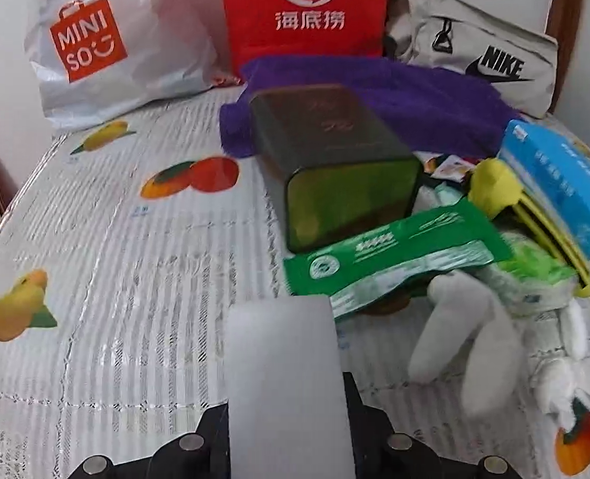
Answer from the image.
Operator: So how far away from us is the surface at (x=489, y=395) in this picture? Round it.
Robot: 11 centimeters
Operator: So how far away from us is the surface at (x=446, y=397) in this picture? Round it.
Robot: 13 centimeters
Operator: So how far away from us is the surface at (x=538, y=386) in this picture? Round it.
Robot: 12 centimeters
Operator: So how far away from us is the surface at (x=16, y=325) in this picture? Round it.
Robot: 16 centimeters
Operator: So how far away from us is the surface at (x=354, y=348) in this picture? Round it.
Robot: 15 centimeters
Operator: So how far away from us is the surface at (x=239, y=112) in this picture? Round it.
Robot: 26 centimeters
